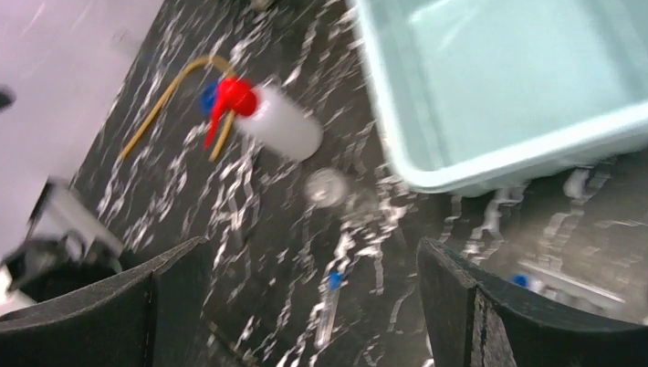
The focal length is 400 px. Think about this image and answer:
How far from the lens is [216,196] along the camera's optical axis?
56.8 centimetres

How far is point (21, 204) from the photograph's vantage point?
30.28 inches

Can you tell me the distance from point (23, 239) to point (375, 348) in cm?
77.1

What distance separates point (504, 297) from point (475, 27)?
421mm

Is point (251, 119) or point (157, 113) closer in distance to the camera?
point (251, 119)

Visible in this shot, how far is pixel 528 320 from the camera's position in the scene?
0.067m

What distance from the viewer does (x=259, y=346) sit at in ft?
1.546

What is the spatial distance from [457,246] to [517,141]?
117 mm

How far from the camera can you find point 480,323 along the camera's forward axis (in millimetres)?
86

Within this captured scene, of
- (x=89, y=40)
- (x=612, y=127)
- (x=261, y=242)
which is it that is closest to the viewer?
(x=612, y=127)

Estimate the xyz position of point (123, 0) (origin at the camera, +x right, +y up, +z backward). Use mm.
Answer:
(-379, 346, -765)

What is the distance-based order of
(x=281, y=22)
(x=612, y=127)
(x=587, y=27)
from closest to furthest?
(x=612, y=127), (x=587, y=27), (x=281, y=22)

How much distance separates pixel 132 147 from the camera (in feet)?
2.288

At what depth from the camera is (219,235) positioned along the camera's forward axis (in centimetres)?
54.7

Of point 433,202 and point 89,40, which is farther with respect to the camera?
point 89,40

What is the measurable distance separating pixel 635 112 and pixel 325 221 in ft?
1.041

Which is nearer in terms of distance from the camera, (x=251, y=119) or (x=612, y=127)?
(x=612, y=127)

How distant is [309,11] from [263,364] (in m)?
0.475

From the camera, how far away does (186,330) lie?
0.125 m

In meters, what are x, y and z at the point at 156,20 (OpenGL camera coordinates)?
(-0.315, 0.306, -0.759)

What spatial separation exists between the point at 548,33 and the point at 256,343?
46.9cm

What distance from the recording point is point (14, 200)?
0.756 m

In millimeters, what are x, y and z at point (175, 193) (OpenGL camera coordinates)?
(-228, -17, -613)
